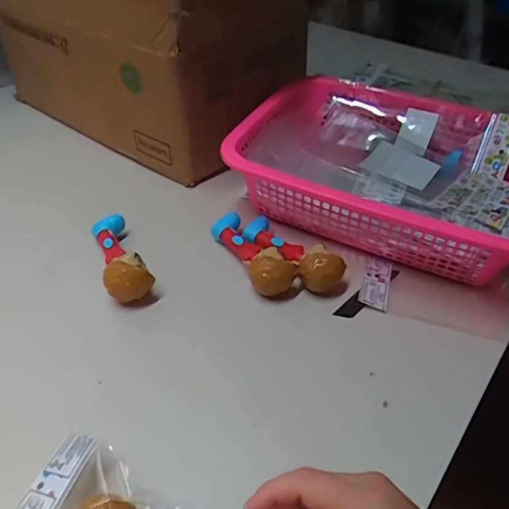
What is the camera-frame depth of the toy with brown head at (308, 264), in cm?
50.6
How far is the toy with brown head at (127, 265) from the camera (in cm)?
49.1
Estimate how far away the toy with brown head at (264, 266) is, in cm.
50.6
